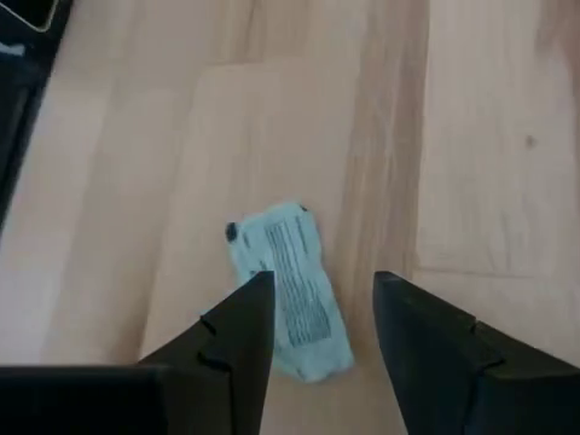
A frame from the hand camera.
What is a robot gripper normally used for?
Grasping and holding objects
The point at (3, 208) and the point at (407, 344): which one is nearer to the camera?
Between the point at (407, 344) and the point at (3, 208), the nearer to the camera turns out to be the point at (407, 344).
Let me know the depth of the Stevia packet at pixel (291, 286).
The image puts the Stevia packet at pixel (291, 286) at a depth of 13.1 centimeters.
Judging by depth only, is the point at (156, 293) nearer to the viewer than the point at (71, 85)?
yes
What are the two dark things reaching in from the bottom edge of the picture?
Gripper fingers
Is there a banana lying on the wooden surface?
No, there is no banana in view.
